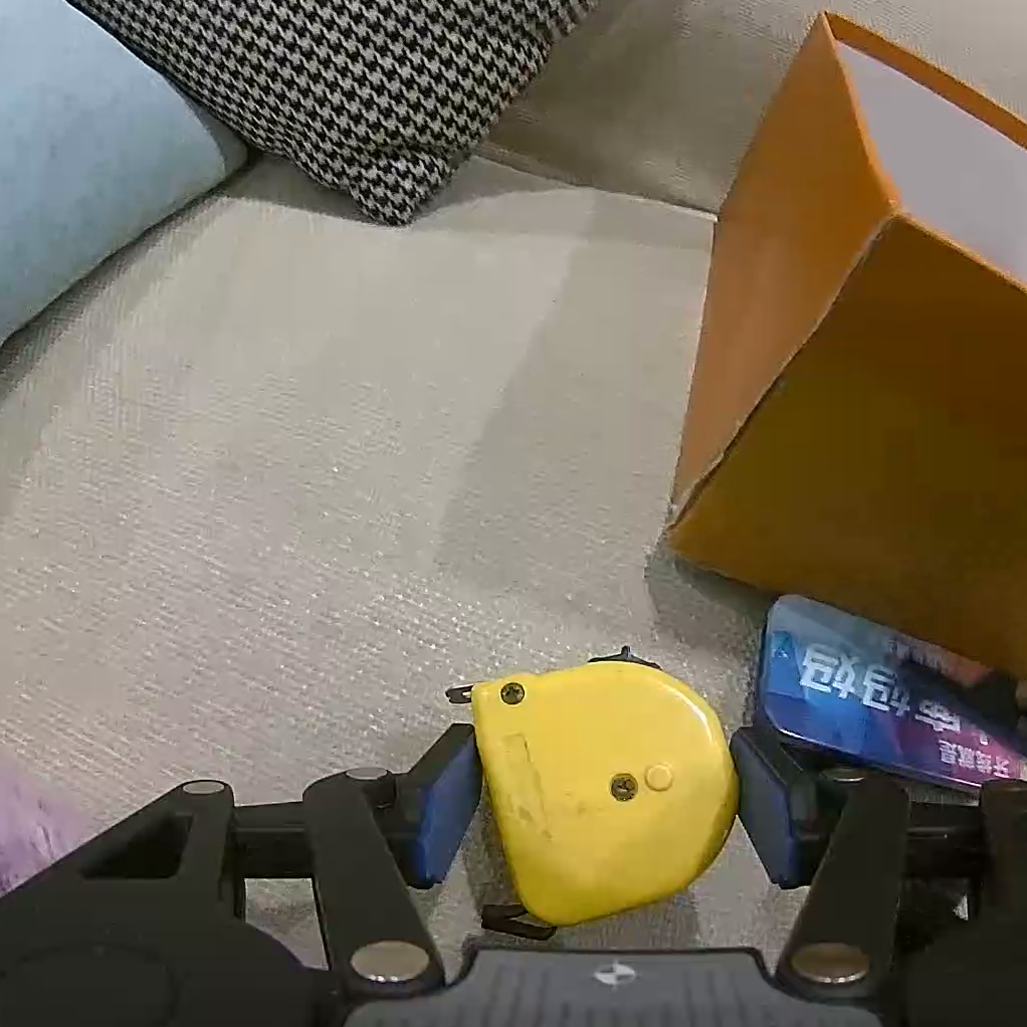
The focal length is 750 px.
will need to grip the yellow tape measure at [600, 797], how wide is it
Around 4.3cm.
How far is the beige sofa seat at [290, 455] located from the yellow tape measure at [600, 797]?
Around 13.0cm.
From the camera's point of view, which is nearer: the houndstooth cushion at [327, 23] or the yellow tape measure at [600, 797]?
The yellow tape measure.
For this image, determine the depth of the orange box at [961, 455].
Around 14.8cm.
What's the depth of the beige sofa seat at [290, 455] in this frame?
Around 19.0cm.
